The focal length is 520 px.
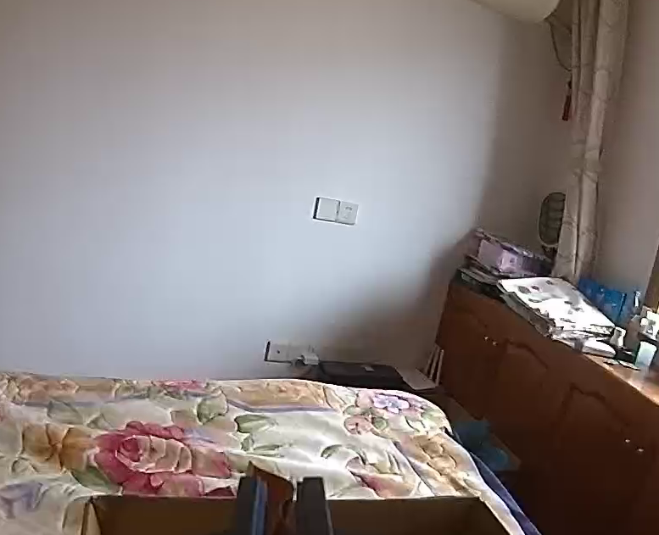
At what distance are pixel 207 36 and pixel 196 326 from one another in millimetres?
1128

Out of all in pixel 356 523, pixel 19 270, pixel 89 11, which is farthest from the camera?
pixel 19 270

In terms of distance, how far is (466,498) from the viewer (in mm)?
382

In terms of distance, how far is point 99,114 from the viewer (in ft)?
5.510

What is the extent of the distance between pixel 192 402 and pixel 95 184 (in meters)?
0.988

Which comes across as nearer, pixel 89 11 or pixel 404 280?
pixel 89 11

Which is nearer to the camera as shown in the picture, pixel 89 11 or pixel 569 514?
pixel 569 514

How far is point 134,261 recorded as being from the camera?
73.28 inches

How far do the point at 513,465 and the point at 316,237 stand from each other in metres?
1.145

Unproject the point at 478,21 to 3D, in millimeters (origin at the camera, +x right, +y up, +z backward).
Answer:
(656, 1093, -2037)

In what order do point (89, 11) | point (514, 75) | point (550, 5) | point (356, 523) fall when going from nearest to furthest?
point (356, 523) < point (89, 11) < point (550, 5) < point (514, 75)

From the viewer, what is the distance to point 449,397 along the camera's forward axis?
7.129 ft

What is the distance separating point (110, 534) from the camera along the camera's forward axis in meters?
0.294

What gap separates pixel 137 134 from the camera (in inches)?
68.81

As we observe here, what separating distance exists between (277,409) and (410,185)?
1.235 metres

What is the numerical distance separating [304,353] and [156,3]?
5.037 ft

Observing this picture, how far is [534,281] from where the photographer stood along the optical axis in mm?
1924

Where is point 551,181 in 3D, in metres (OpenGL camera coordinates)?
(1.075, 0.451, -2.356)

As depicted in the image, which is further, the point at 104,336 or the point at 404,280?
the point at 404,280

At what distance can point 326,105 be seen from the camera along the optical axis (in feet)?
6.379

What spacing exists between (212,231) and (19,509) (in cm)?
135.9

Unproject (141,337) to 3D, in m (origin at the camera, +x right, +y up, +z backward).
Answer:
(-0.739, -0.260, -1.941)

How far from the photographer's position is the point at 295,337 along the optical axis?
7.098ft
